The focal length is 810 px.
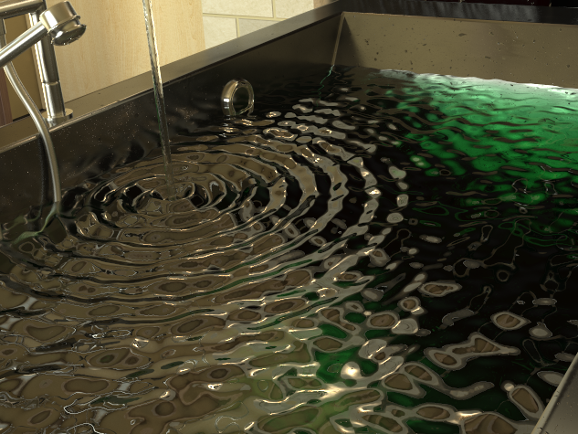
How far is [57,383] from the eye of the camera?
0.86 m

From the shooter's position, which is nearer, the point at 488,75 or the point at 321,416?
the point at 321,416

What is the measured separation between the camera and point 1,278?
1.08 meters

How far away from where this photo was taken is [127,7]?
341 cm

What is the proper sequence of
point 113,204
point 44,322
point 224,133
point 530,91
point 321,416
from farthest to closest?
1. point 530,91
2. point 224,133
3. point 113,204
4. point 44,322
5. point 321,416

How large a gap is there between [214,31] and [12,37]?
1.48 metres

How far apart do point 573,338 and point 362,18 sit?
1.22 meters

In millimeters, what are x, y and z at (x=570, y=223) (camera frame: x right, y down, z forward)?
(384, 8, 1124)

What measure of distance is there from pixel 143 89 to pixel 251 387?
2.54 feet

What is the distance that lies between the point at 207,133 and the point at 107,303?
0.62 m

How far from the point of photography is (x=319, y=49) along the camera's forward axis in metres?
1.91

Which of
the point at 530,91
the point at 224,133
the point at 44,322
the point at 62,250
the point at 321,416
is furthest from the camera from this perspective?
the point at 530,91

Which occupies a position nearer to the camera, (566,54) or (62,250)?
(62,250)

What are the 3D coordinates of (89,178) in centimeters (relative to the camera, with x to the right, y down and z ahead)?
(-34, -7, 138)

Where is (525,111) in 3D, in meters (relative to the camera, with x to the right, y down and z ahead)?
(0.45, -0.20, 1.56)

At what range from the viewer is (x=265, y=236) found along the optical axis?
114cm

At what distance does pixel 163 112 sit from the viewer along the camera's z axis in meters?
1.23

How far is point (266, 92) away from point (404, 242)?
0.75 m

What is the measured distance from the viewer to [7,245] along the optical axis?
118cm

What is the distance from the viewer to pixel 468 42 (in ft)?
5.89

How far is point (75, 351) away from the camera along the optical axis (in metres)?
0.91

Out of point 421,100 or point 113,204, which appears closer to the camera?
point 113,204

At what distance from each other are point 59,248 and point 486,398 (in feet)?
2.13
